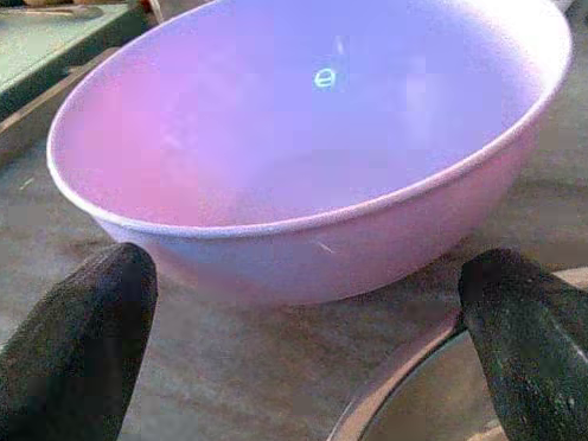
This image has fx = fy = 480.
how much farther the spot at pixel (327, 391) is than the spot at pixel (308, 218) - 3.5 centimeters.
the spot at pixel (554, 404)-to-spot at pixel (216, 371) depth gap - 6.1 centimeters.
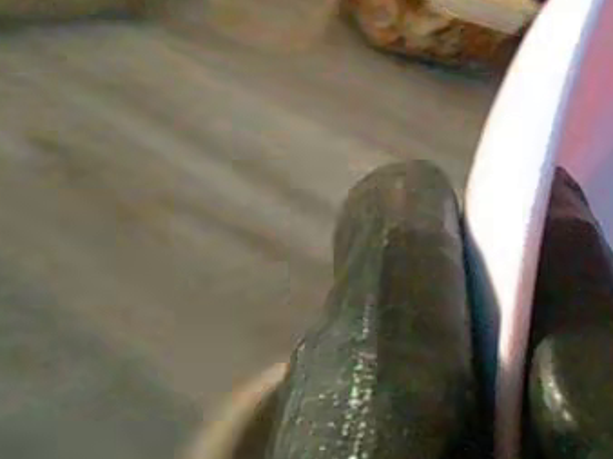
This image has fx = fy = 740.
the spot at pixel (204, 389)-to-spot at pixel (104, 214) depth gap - 5.1 centimeters.
